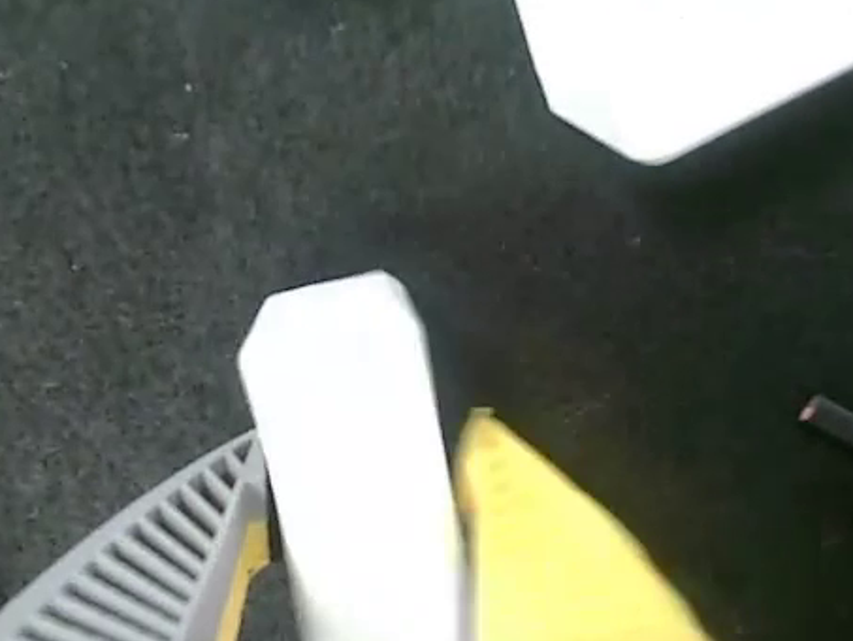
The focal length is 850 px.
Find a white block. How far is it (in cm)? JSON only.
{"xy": [332, 359], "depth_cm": 10.3}
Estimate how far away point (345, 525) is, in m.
0.105
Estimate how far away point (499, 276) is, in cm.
12.6
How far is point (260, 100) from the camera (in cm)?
12.3
